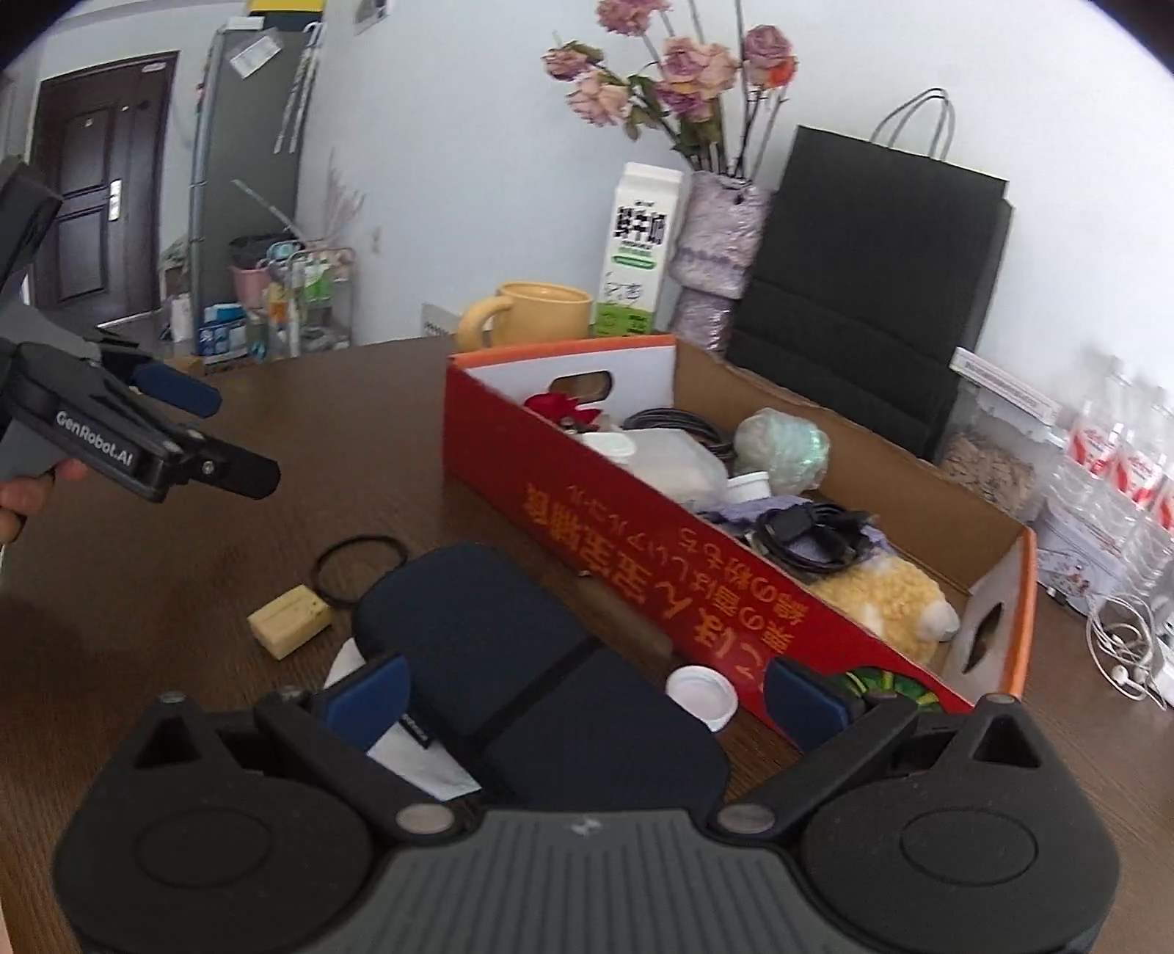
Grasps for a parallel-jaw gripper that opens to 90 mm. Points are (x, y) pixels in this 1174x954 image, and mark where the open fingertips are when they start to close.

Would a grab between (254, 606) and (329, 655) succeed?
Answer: Yes

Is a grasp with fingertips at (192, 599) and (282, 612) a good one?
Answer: No

